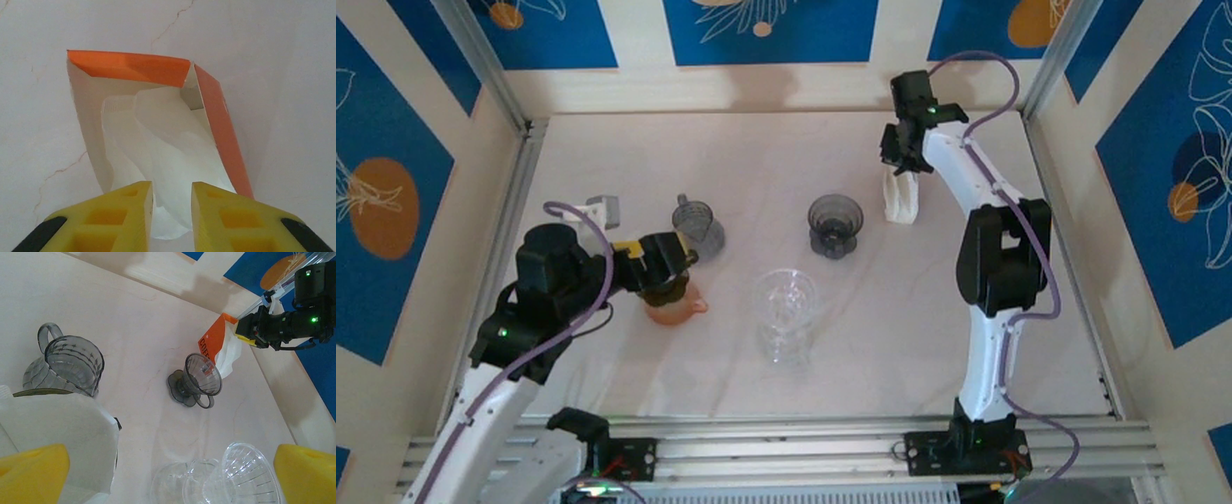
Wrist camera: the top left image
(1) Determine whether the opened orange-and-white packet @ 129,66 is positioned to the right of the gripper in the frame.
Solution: Nope
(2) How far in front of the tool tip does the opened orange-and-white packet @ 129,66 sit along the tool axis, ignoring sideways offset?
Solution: About 2 cm
